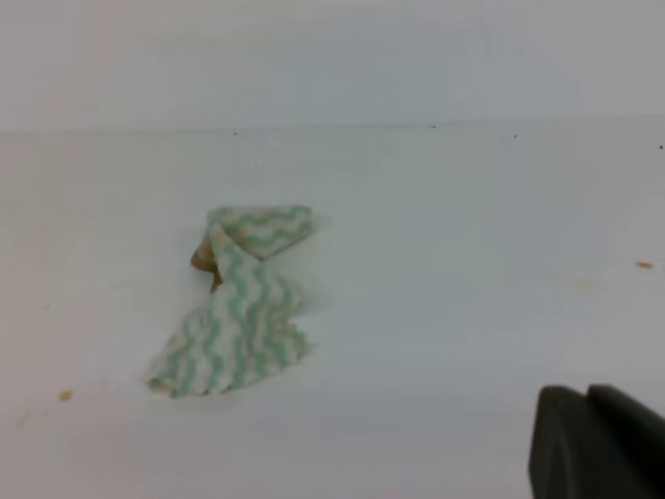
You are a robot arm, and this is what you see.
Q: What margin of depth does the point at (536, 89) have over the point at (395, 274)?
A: by 18.3cm
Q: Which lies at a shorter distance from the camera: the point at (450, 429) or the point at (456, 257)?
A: The point at (450, 429) sits closer.
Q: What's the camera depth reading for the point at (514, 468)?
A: The camera is 32.8cm from the point at (514, 468).
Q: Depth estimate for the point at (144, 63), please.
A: About 62.1cm from the camera.
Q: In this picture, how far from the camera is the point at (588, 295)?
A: About 43.3cm.
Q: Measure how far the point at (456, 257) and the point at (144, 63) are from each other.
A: That's roughly 36.6cm.
